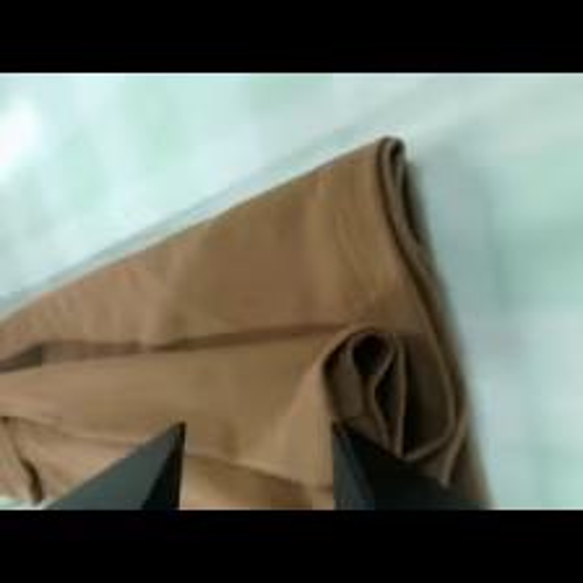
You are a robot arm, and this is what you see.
Question: Identify the one closer to the camera: the spot at [173, 266] or the spot at [243, 165]. Reply in plain English.
Answer: From the camera's viewpoint, the closer of the spot at [173, 266] and the spot at [243, 165] is the spot at [243, 165].

Question: depth from camera for the spot at [81, 219]
No need to be exact. Reply in plain English.
Answer: Seen from the camera, the spot at [81, 219] lies at a depth of 13 in.

Question: How far does the spot at [81, 334] lie from the point of view of this shot? No need to be exact. Reply in plain English.
Answer: In camera coordinates, the spot at [81, 334] has a depth of 14 in.

Question: Determine the additional camera distance of the spot at [71, 214] over the spot at [568, 227]. No need to be exact. Reply in plain English.
Answer: Relative to the spot at [568, 227], the spot at [71, 214] is further back by 8 in.

Question: Is the spot at [409, 428] in excess of 15 in from the lens?
Answer: no

